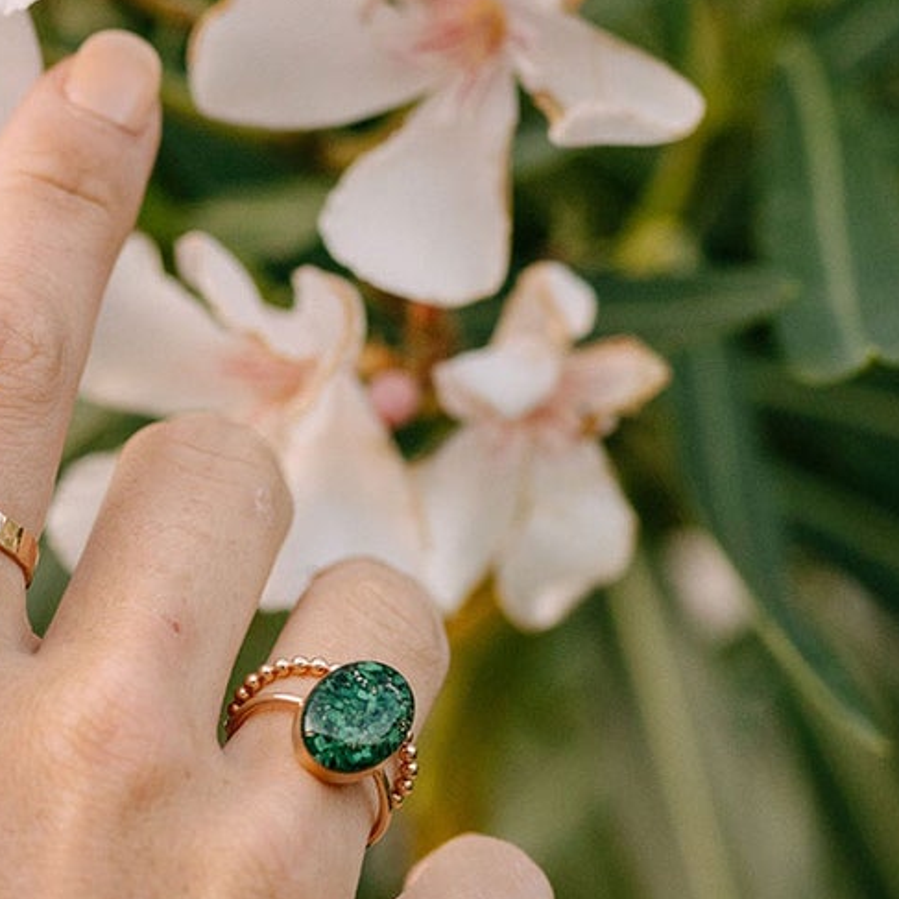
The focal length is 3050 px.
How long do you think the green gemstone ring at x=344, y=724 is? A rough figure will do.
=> ~0.02 m
